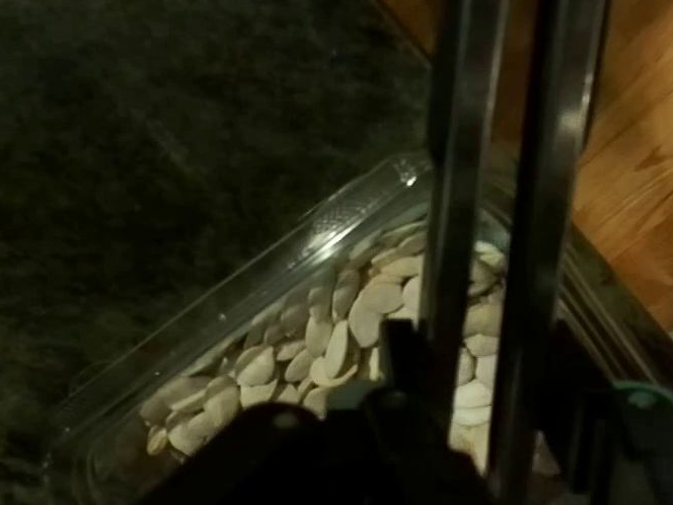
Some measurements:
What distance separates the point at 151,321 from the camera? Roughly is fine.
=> 29 centimeters
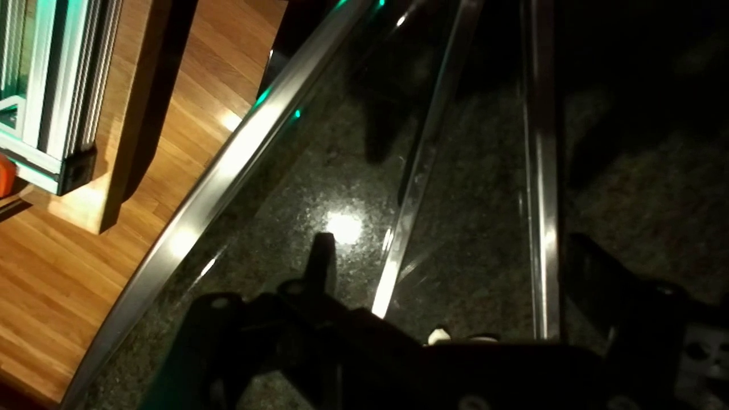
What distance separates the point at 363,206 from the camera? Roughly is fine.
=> 20 centimeters
